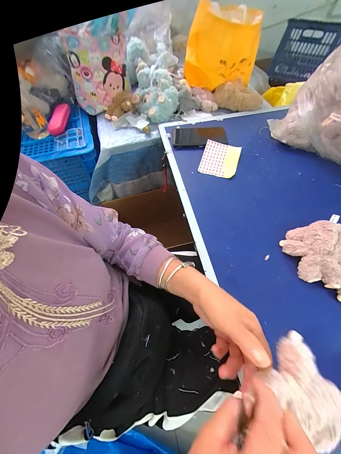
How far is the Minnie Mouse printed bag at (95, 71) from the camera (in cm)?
58.4
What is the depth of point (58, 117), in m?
0.61
